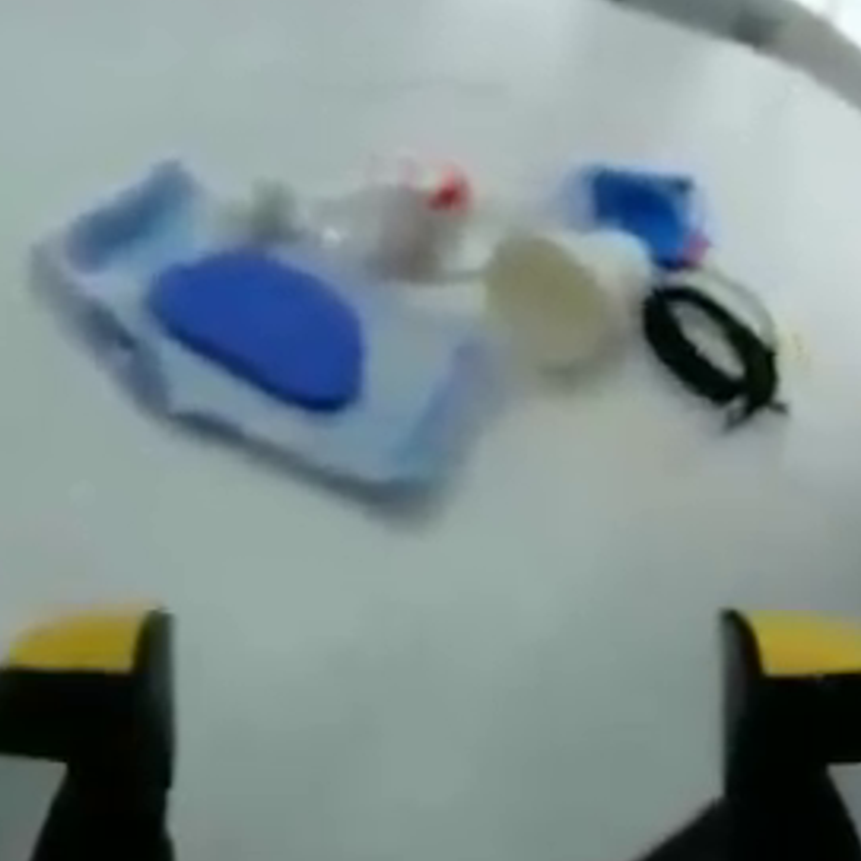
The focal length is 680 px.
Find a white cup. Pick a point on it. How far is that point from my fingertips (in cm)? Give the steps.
Where the fingertips would meet: at (423, 599), depth: about 12.4 cm
White cup: at (560, 290), depth: about 33.4 cm
Forward = object depth - fingertip depth = 33.4 - 12.4 = 21.0 cm
Right of the fingertips: about 6.5 cm
Down from the fingertips: about -7.5 cm
Total distance = sqrt(forward^2 + right^2 + down^2) = sqrt(21.0^2 + 6.5^2 + (-7.5)^2) = 23.2 cm
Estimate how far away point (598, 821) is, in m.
0.19
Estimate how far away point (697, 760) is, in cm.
21.4
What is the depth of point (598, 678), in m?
0.23
